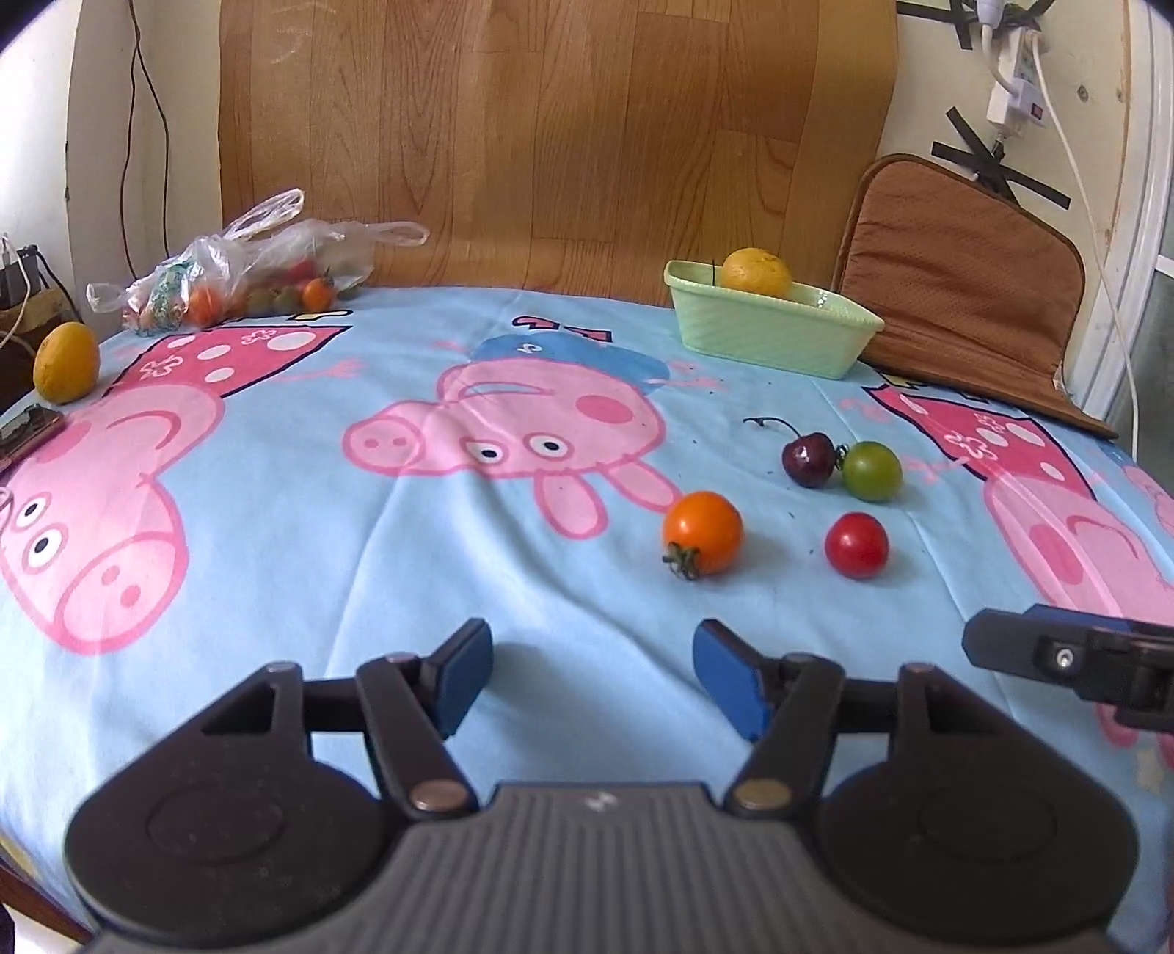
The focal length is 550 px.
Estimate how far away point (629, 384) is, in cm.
33.0
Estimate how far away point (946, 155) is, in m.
0.438
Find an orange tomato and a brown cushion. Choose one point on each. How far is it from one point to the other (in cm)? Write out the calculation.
Orange tomato: at (703, 531), depth ≈ 18.8 cm
Brown cushion: at (976, 289), depth ≈ 50.5 cm
Offset in the image plane ≈ 49.3 cm
Depth offset = 50.5 - 18.8 = 31.7 cm
Straight-line distance = sqrt(offset in the image plane^2 + depth offset^2) = sqrt(49.3^2 + 31.7^2) = 58.6 cm
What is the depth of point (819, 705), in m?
0.081
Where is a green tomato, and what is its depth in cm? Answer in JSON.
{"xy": [874, 475], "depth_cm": 23.7}
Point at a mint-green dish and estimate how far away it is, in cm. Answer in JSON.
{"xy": [817, 332], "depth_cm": 36.4}
